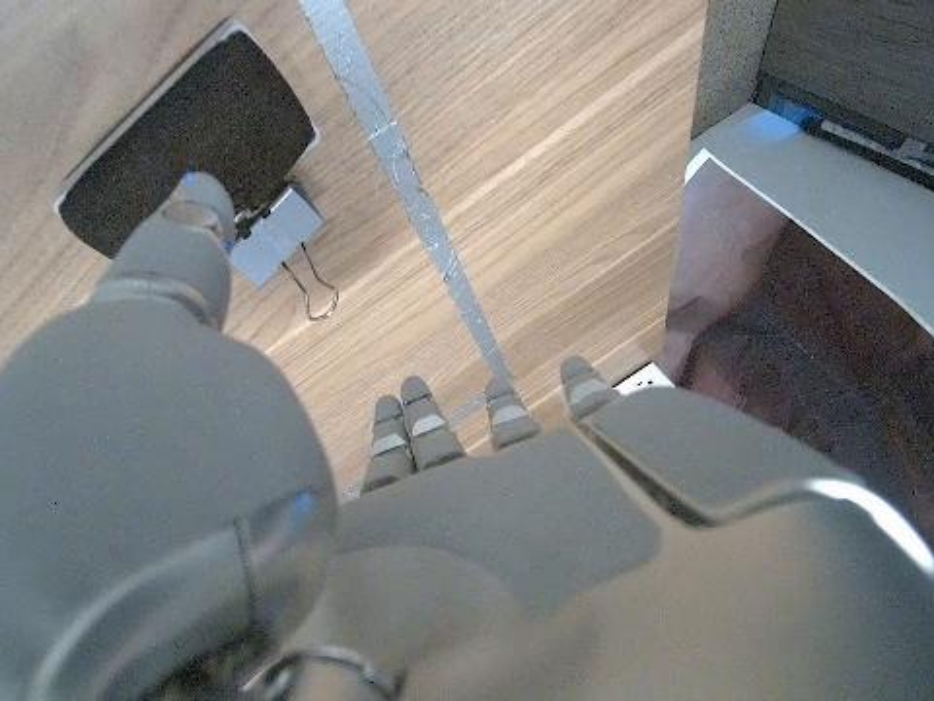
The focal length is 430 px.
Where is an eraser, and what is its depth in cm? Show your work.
Position in the image: (187, 143)
Endpoints: (103, 254), (280, 77)
Span in pixels = √((280 - 103)² + (254 - 77)²) = 250 px
True span ≈ 11.0 cm
Depth = focal length · true span / span in pixels = 430 · 11.0 / 250 = 18.9 cm
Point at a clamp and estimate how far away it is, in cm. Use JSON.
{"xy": [277, 230], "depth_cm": 22.6}
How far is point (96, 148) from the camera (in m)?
0.197
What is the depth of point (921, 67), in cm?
115.5
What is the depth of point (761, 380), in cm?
62.7
